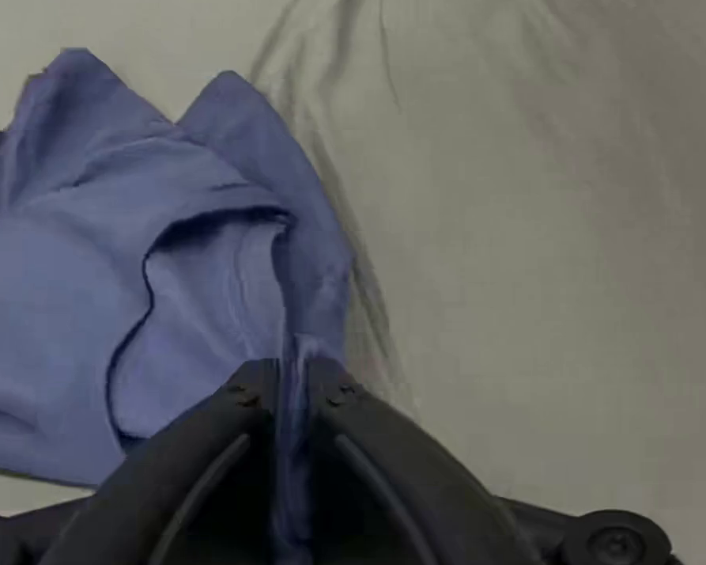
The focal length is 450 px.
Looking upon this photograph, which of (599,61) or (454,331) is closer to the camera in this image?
(454,331)

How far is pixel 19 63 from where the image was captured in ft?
1.392

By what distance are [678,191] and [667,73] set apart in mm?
93

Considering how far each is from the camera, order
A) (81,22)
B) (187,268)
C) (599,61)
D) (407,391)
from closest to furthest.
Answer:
(187,268) → (407,391) → (599,61) → (81,22)

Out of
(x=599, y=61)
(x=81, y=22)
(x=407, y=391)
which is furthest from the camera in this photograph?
(x=81, y=22)

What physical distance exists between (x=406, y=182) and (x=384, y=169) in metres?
0.016

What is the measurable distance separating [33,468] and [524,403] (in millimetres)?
247

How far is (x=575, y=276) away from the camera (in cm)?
20.4

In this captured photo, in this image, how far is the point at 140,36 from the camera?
36.9cm

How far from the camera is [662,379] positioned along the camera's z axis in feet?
0.582

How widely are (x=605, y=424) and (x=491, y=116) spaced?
178 mm

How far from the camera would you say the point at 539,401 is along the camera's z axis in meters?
0.189

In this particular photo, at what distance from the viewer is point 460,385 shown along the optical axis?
19.9 cm

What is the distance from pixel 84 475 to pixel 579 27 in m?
0.400

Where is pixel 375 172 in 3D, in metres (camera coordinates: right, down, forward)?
(0.013, -0.062, 0.250)

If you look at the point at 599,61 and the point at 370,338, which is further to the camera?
the point at 599,61

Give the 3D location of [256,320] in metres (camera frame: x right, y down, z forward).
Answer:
(-0.035, 0.014, 0.164)

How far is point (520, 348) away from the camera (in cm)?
19.9

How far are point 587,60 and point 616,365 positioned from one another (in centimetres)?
19.3

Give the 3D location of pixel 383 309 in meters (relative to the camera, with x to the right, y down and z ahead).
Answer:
(0.015, 0.013, 0.219)

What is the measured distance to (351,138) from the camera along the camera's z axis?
0.862 feet

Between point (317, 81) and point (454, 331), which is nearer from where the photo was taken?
point (454, 331)

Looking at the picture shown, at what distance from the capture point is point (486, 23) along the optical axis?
27.8cm
